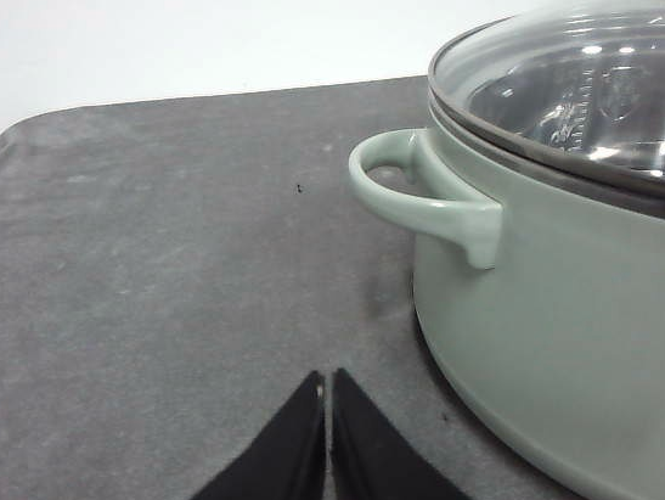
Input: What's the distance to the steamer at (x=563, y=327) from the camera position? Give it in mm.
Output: 171 mm
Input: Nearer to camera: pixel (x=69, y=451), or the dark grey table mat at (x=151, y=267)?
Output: pixel (x=69, y=451)
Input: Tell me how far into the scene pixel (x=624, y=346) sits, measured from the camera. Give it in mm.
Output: 158 mm
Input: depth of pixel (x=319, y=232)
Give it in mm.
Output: 414 mm
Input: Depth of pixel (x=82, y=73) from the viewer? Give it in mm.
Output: 693 mm
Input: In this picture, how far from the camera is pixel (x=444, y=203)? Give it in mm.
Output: 174 mm
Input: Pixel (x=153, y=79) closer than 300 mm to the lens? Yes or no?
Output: no
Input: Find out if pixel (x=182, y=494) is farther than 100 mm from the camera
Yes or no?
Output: yes
